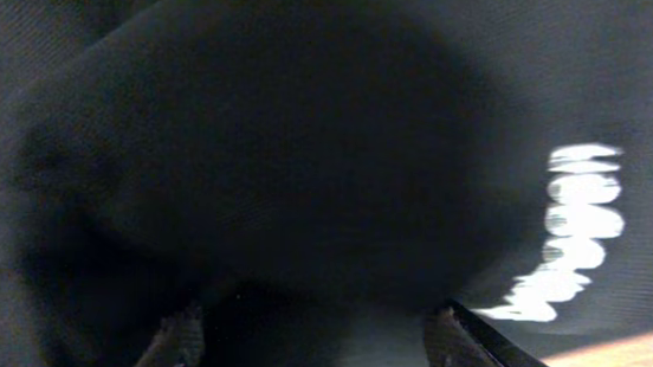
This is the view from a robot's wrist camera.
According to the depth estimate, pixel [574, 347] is 0.107 metres from the camera.
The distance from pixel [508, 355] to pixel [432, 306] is 0.033 metres.
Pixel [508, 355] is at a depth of 0.064 metres.
